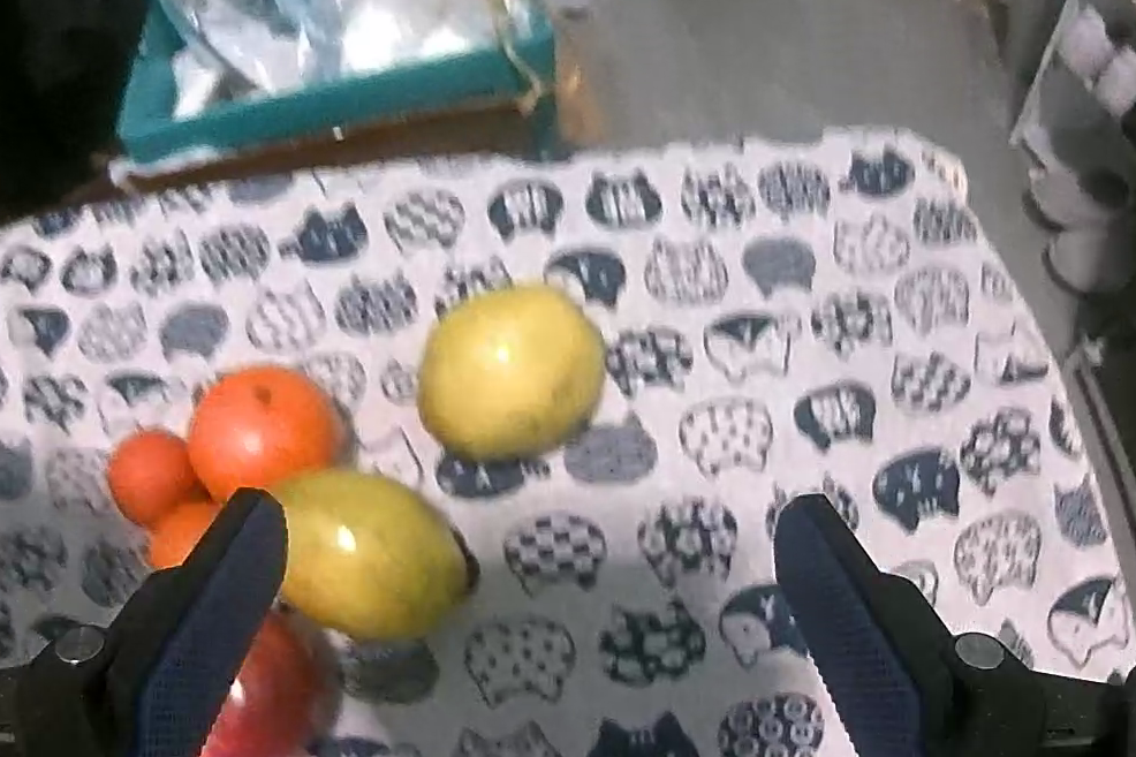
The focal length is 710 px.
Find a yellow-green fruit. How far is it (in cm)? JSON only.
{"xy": [510, 378], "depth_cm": 26.8}
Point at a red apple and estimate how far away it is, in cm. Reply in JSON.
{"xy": [260, 732], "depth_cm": 18.9}
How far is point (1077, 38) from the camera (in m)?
0.74
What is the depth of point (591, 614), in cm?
26.3
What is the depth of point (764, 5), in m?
1.22
